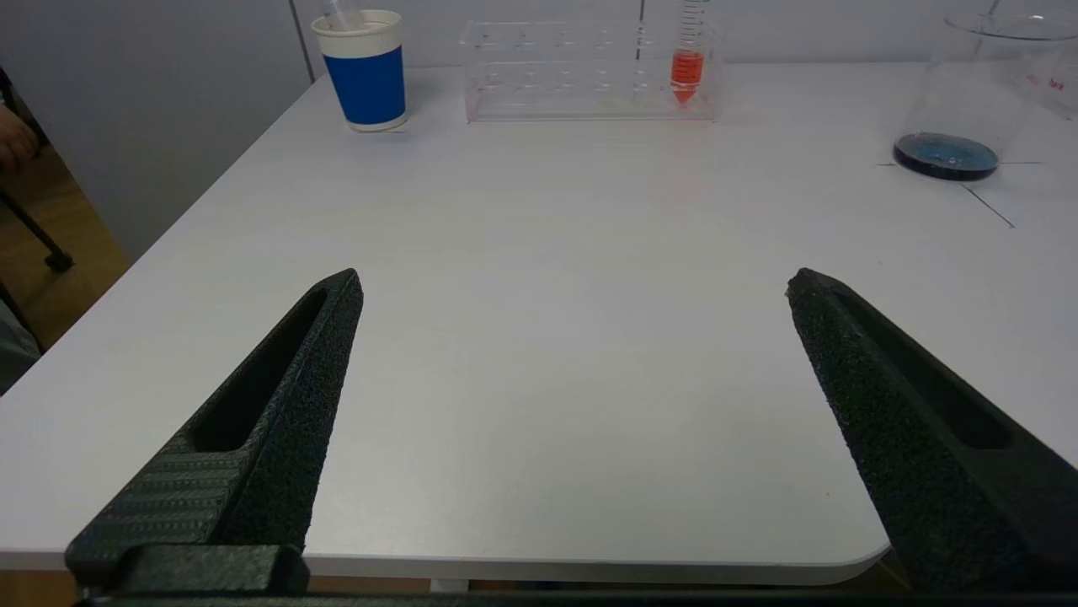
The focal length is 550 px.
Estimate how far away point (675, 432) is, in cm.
25.1
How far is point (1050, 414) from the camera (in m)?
0.251
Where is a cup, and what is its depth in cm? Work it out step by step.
Position in the image: (360, 51)
Edge pixels: (331, 76), (402, 65)
Size in pixels = sqrt((402 - 331)**2 + (76 - 65)**2) = 72 px
Real size ~ 6.4 cm
Distance from the camera = focal length * real size / size in pixels = 550 * 6.4 / 72 = 48.9 cm
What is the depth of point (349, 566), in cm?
21.5
